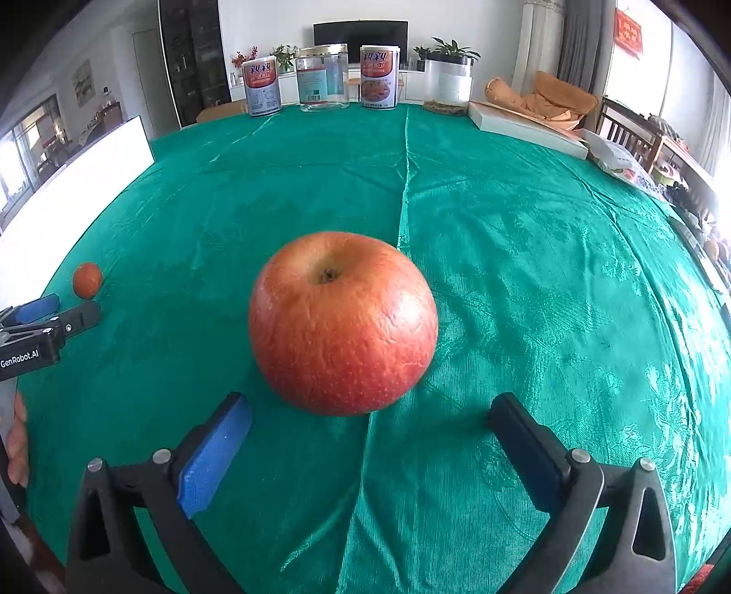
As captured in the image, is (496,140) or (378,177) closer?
(378,177)

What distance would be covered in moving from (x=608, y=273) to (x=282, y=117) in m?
0.489

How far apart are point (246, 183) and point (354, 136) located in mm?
146

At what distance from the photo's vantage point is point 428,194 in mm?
202

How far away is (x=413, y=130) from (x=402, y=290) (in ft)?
1.042

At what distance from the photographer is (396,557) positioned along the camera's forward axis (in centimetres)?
7.3

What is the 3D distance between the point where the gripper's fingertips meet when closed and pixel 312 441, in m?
0.039

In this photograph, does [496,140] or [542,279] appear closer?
[542,279]

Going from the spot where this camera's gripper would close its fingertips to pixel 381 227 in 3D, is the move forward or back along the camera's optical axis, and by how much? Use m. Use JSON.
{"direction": "forward", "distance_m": 0.046}

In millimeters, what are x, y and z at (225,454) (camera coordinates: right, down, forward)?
(-50, 48, 79)

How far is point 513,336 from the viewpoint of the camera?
0.128 metres

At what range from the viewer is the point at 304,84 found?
0.337 meters

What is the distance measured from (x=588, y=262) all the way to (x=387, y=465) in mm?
199

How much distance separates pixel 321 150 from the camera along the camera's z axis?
0.259m

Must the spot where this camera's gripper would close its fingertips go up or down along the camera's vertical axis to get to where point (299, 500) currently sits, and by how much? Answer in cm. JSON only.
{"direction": "down", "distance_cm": 3.2}

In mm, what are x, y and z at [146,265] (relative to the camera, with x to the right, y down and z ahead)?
(-170, -38, 162)

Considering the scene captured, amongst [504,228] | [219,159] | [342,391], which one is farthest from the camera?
[219,159]

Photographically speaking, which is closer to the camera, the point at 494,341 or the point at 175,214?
the point at 494,341

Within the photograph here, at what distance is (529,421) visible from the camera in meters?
0.079

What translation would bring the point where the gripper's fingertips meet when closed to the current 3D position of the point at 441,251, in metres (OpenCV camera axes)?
(0.041, -0.075, 0.034)

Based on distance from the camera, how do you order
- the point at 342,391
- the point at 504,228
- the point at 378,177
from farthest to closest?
the point at 378,177 → the point at 504,228 → the point at 342,391

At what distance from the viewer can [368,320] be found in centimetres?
8.3

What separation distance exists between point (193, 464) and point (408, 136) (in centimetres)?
35.5

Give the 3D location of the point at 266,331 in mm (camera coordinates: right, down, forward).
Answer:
(-34, 5, 87)

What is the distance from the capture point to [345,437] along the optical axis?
0.334 feet

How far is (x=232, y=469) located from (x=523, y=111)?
2008 mm

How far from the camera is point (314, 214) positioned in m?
0.186
